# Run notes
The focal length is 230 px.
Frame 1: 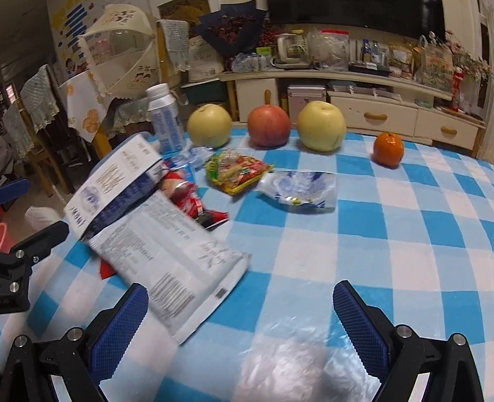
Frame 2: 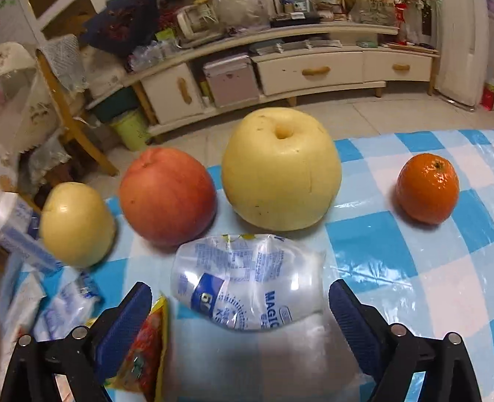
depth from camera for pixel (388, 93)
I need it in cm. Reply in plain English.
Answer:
Roughly 108 centimetres from the viewpoint.
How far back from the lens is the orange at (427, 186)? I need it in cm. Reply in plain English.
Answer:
It's about 11 centimetres away.
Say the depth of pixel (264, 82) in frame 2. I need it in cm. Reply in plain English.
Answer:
Depth: 99 centimetres.
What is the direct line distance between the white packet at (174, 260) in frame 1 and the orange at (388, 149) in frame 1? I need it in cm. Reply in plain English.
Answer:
31 centimetres
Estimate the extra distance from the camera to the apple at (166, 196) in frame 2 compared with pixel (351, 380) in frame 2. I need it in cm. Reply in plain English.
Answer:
It's 6 centimetres farther away.
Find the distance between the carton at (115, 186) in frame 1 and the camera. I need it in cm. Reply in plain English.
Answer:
The camera is 22 centimetres from the carton at (115, 186) in frame 1.
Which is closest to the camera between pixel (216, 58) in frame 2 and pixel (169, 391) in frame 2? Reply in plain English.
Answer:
It's pixel (169, 391) in frame 2.
